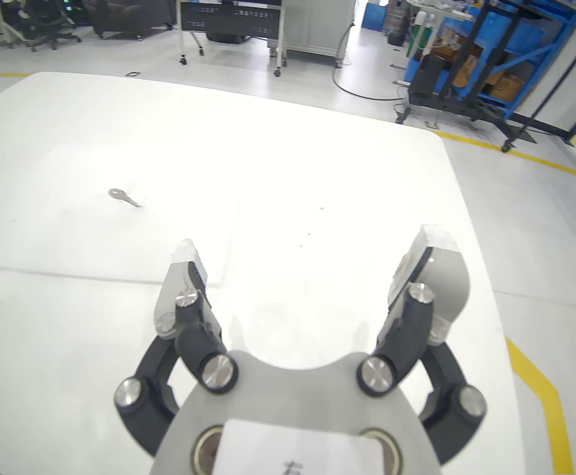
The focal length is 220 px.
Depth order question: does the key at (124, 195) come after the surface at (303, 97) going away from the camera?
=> no
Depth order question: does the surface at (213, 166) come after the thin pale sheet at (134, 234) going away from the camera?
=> yes
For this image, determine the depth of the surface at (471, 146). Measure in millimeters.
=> about 1737 mm
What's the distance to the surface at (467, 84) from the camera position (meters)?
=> about 2.026 m
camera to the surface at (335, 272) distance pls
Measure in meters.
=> about 0.236 m
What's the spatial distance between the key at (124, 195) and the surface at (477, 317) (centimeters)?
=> about 41.7 cm
